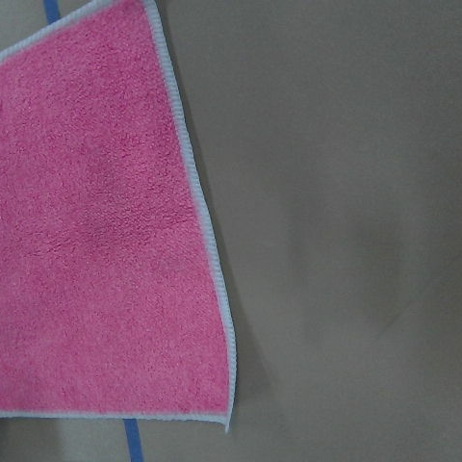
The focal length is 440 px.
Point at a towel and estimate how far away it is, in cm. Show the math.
Position in the image: (46, 170)
Edge pixels: (19, 43), (102, 416)
Size in the image = √((102 − 19)² + (416 − 43)²) = 382 px
Physical size ≈ 24.4 cm
Distance from the camera = focal length × physical size / size in the image = 440 × 24.4 / 382 = 28.1 cm
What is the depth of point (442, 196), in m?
0.190
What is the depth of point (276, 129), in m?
0.217
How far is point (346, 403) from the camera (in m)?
0.222
